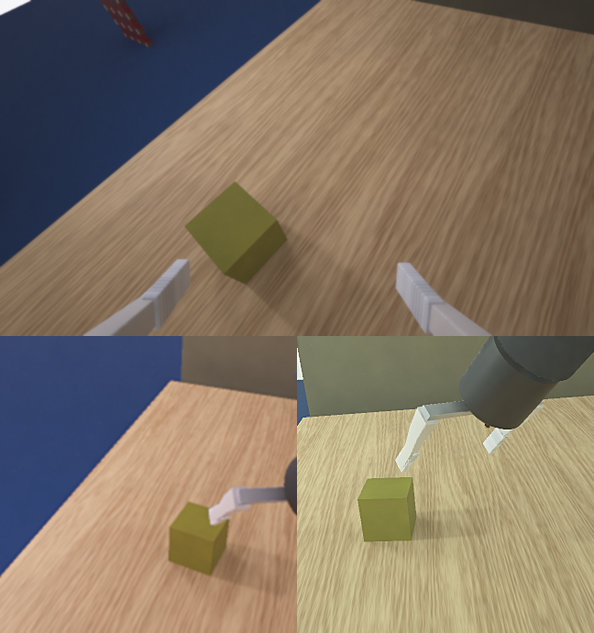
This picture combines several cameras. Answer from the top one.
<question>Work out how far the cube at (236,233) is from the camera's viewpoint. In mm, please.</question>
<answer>165 millimeters</answer>
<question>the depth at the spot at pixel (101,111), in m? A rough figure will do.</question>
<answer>1.65 meters</answer>
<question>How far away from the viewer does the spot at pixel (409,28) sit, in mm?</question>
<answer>339 millimeters</answer>
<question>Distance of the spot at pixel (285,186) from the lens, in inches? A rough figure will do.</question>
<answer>9 inches</answer>
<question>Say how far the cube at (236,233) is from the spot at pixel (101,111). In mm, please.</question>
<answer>1990 millimeters</answer>
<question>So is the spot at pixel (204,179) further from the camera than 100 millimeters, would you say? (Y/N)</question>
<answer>Y</answer>
